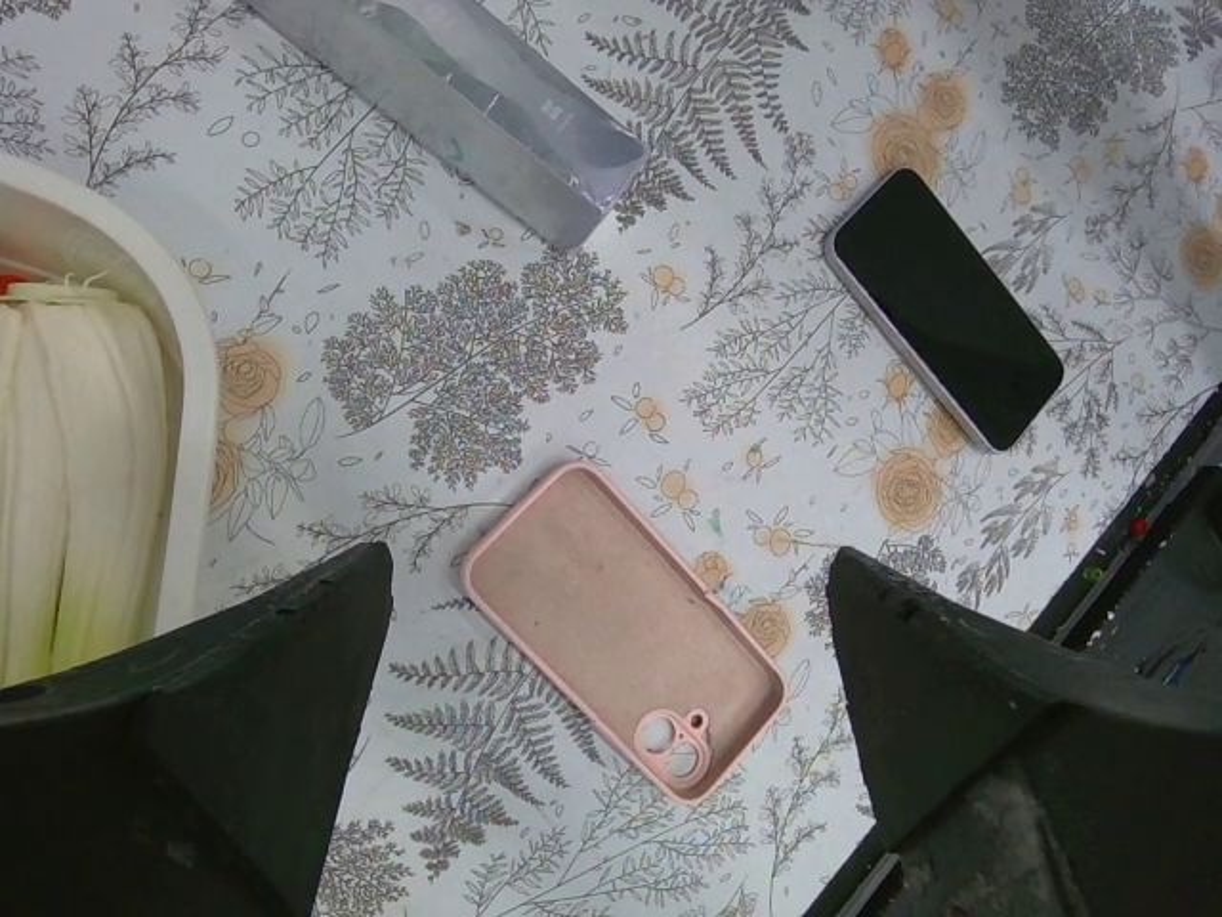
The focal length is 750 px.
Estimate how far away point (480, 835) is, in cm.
30.7
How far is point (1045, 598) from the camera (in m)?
0.40
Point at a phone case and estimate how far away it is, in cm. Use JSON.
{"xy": [575, 577], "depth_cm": 32.0}
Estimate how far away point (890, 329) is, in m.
0.37
